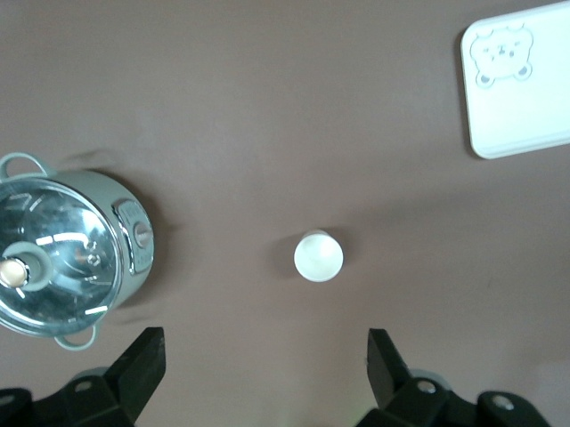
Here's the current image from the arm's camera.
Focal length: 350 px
Query: how far away is point (480, 66) from the camera in this shot
Result: Approx. 57cm
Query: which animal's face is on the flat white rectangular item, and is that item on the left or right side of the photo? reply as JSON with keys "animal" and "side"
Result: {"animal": "bear", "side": "right"}
Query: How far does point (326, 346) lie from the point of view of this shot?
Result: Approx. 67cm
Query: Find the distance between point (217, 286) and the camera.
Result: Approx. 65cm
Query: What's the depth to the bear drawing at (502, 55)?
Result: Approx. 57cm
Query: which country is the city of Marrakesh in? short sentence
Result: Marrakesh is in Morocco.
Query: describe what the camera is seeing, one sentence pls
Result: A view down onto a plain grayish-brown surface with a lidded pot on the left, a small round white object near the middle, a white board with a bear on it at the upper right, and black gripper parts along the bottom edge.
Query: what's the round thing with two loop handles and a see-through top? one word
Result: Pot
